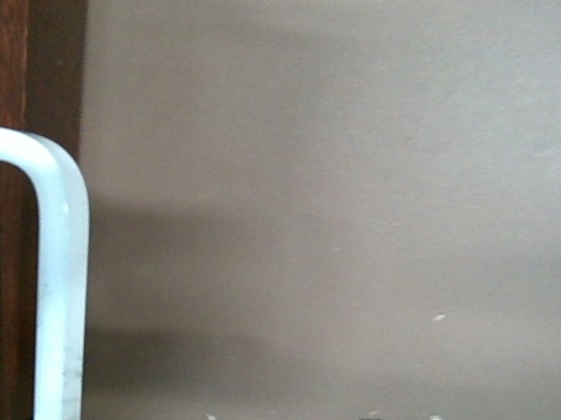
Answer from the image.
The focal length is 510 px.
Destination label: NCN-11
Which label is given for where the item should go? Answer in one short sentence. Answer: The item should go to NCN-11.
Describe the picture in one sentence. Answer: The camera looks closely at a mostly bare, dull surface with soft shadows across it, while a smooth, bent, pale piece comes in from the left side in front of a dark edge.
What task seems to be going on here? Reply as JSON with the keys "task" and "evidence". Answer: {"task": "unclear", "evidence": "no object is seen being held or moved"}
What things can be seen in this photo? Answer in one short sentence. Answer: A curved white bar, a plain grey-brown surface with small pale specks, and a strip of dark reddish-brown material.
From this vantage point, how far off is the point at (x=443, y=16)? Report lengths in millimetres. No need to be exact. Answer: 255 millimeters
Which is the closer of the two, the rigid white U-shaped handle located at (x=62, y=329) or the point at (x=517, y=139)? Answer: The rigid white U-shaped handle located at (x=62, y=329)
